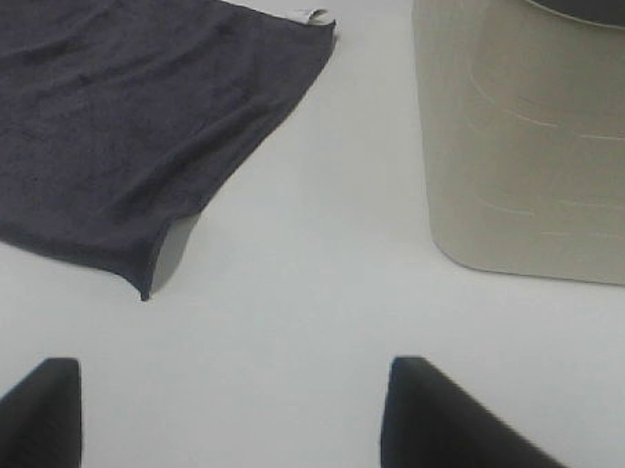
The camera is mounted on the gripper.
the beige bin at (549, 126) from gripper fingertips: 274 millimetres
